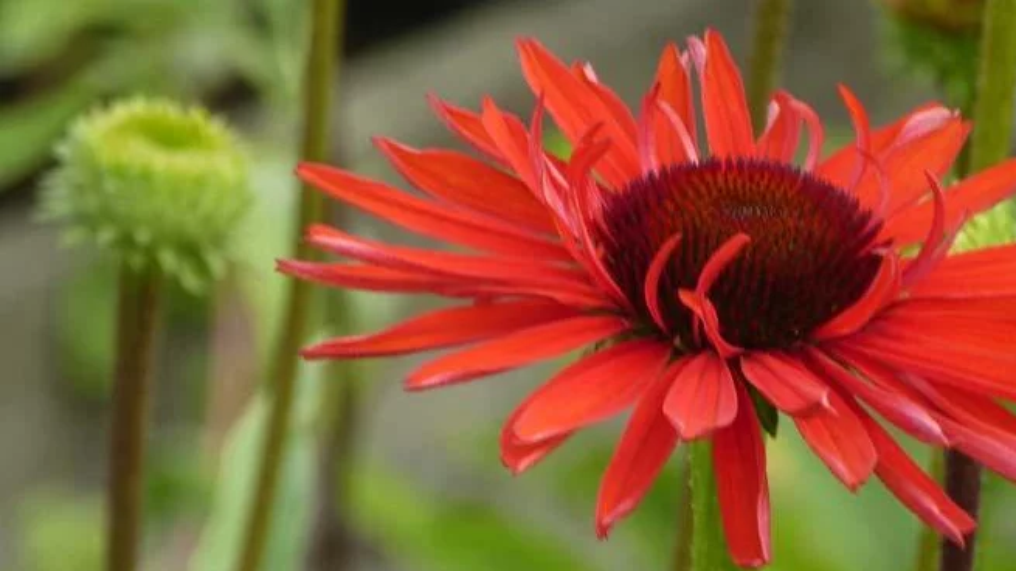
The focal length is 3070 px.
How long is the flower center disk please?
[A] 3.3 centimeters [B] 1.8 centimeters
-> [A] 3.3 centimeters
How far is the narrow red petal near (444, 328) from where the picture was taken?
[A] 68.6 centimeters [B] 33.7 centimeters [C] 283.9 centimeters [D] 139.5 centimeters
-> [B] 33.7 centimeters
